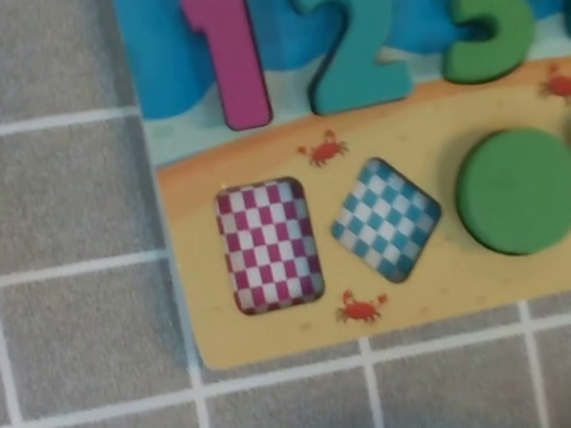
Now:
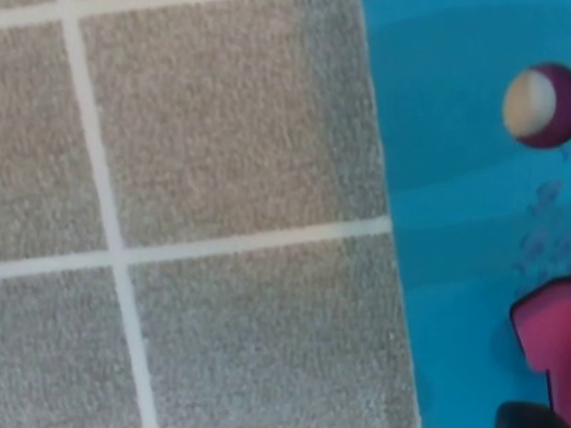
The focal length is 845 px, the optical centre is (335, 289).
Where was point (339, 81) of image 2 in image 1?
out of view
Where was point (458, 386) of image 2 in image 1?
[155, 55]
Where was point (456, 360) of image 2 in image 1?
[151, 38]
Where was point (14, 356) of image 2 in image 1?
out of view
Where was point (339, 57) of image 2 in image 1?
out of view
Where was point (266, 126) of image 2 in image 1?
out of view
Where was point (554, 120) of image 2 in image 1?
out of view
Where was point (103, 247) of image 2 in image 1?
out of view
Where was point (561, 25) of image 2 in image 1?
out of view
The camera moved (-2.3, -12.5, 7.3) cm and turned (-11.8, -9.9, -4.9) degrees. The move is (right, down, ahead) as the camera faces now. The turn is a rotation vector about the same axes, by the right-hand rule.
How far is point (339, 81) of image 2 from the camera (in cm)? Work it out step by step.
Match in image 1: out of view, so can't triangulate
Estimated depth ~ 13.3 cm
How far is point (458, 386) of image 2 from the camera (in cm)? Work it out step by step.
Match in image 1: (155, 55)
Lens distortion: small
Without the rotation = (155, 55) rotated by (11.8, 9.9, 4.9) degrees = (325, -149)
Disparity in y = -149 - 386 = -535 px
Pixels from centre = -149 - 289 = -438 px
Depth = (focal length * move down - pixels from centre * move ahead) / disparity = (845 * (-12.5) - (-438) * 7.3) / (-535) = (-10562.5 - (-3197.4)) / (-535) = -7365.1 / (-535) = 13.8 cm
